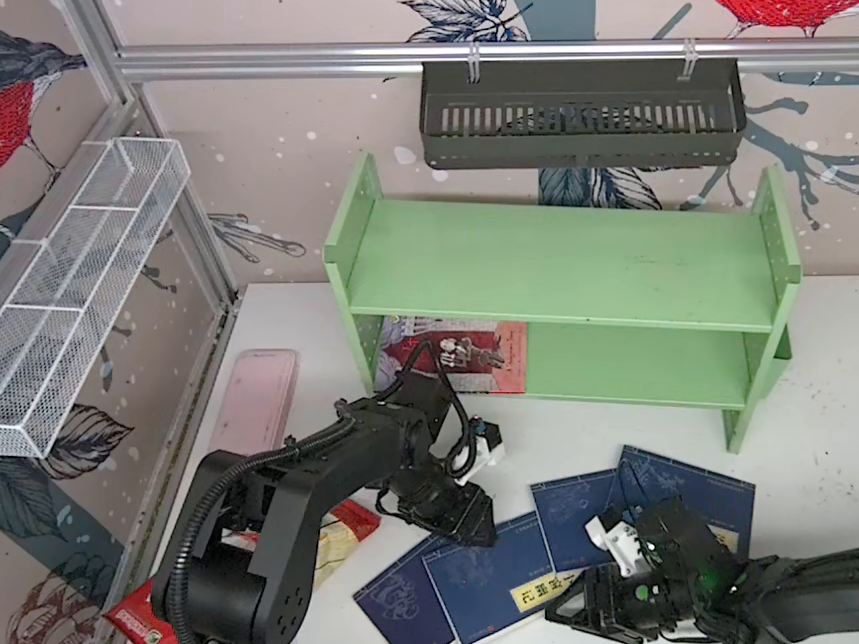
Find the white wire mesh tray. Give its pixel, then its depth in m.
(33, 349), 0.744 m
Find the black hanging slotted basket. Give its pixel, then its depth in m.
(475, 112), 0.953 m
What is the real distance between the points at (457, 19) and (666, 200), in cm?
42.4
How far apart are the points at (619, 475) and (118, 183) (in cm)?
74.9
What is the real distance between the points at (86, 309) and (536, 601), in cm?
58.2
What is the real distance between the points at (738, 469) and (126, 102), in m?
0.958
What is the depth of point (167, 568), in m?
0.503
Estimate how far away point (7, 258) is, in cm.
75.9
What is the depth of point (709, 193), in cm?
115.0
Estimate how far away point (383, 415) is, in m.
0.730
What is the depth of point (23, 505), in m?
0.800
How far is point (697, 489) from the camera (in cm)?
97.2
